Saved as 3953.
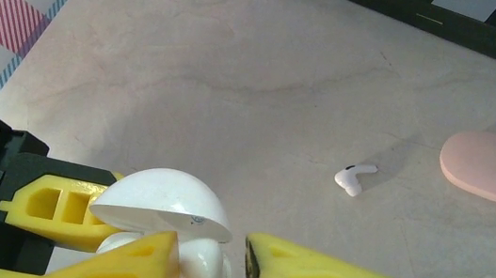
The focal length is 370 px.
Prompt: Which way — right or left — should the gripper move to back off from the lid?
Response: Right.

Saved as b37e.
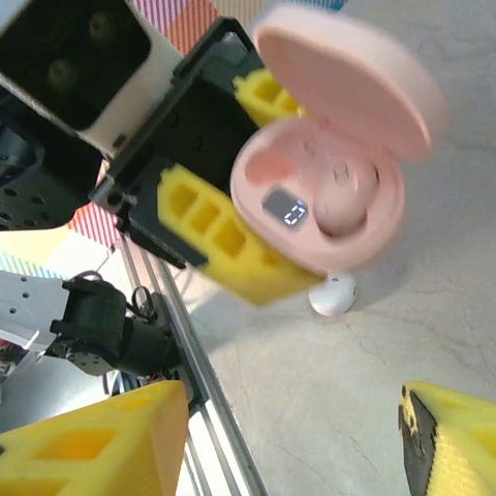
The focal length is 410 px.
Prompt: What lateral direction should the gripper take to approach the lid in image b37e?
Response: Right.

